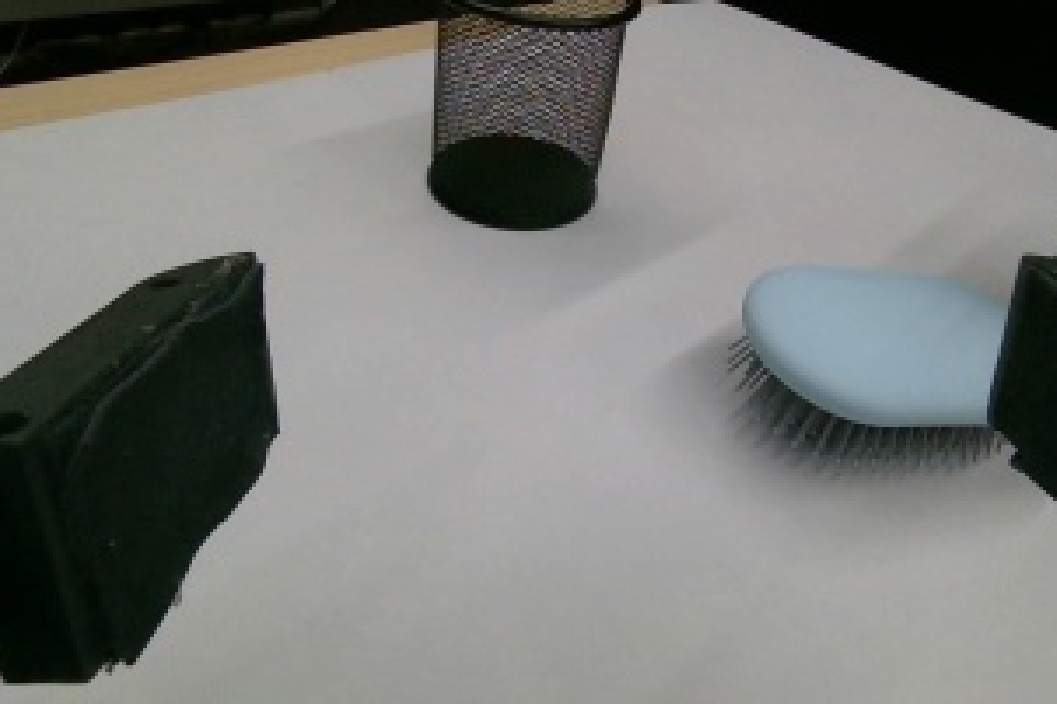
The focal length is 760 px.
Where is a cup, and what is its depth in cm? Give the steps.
Pixel: (516, 145)
Edges: (435, 91), (614, 91)
Size in the image = 614 - 435 = 179 px
True size ~ 7.6 cm
Depth = focal length * true size / size in the image = 760 * 7.6 / 179 = 32.3 cm
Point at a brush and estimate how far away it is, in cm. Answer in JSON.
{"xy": [866, 352], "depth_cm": 24.9}
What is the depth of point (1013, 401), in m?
0.09
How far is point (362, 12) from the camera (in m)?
1.17
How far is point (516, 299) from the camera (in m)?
0.31
